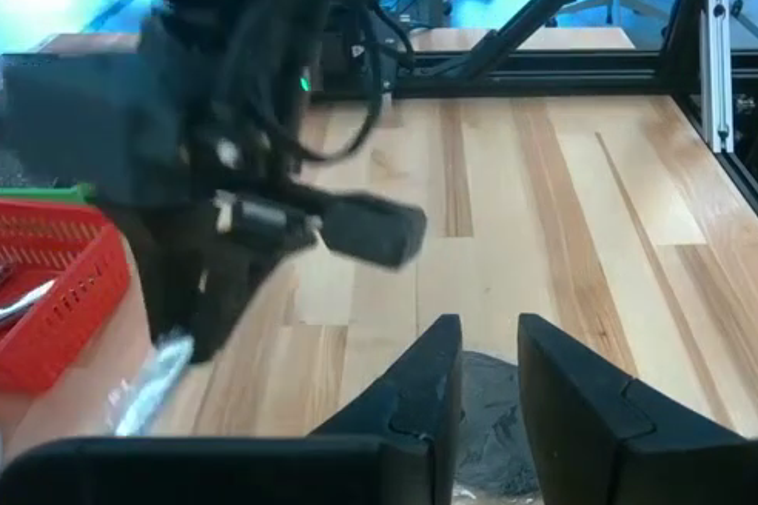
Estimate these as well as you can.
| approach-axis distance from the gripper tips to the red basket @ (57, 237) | 22 cm |
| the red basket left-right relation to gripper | left |
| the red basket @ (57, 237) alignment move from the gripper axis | 28 cm left, 5 cm down |
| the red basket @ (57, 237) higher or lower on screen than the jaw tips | higher |
